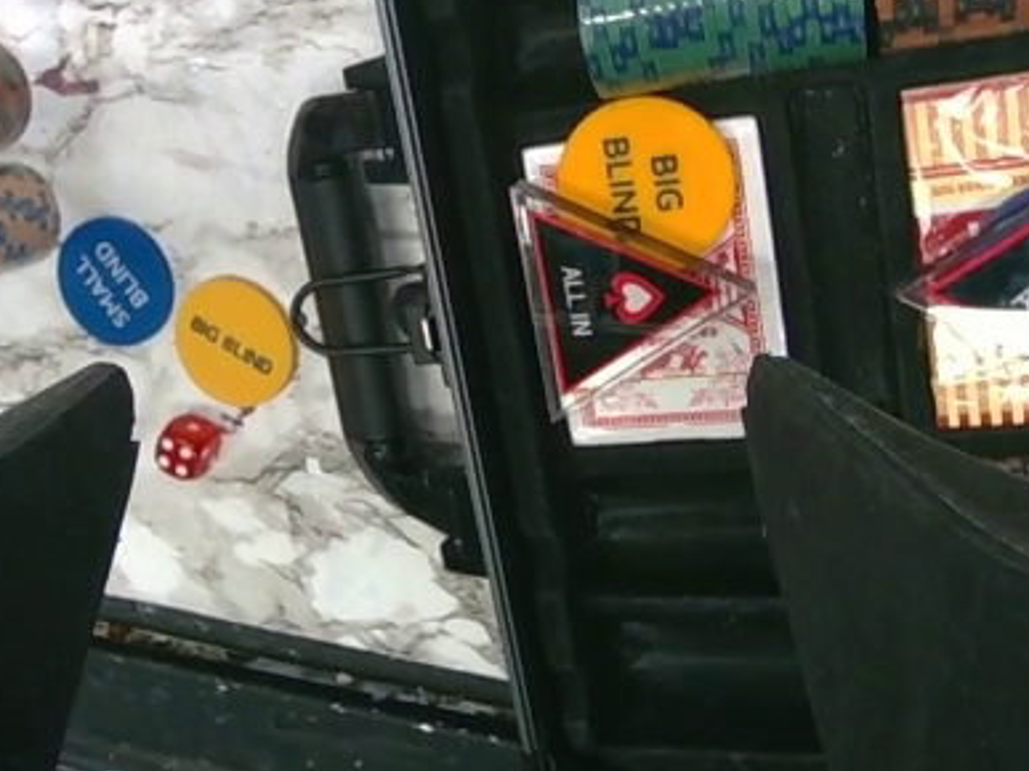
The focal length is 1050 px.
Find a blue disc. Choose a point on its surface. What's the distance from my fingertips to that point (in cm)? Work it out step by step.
Where the fingertips would meet: pixel (438, 383), depth ≈ 14.9 cm
Blue disc: pixel (113, 267), depth ≈ 38.1 cm
Forward = object depth - fingertip depth = 38.1 - 14.9 = 23.2 cm
Right of the fingertips ≈ -12.8 cm
Down from the fingertips ≈ -1.2 cm
Straight-line distance = sqrt(forward^2 + right^2 + down^2) = sqrt(23.2^2 + (-12.8)^2 + (-1.2)^2) = 26.5 cm
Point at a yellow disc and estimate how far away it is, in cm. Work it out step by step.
Location: (237, 346)
Opposite edges: (206, 283), (264, 399)
Apparent span = sqrt((264 - 206)^2 + (399 - 283)^2) = 130 px
Physical span ≈ 4.6 cm
Distance from the camera = focal length * physical span / apparent span = 1050 * 4.6 / 130 = 37.2 cm
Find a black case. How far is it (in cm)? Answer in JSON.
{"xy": [658, 676], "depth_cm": 33.5}
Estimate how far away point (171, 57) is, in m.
0.356
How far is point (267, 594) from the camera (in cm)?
39.9
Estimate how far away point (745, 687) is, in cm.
32.6
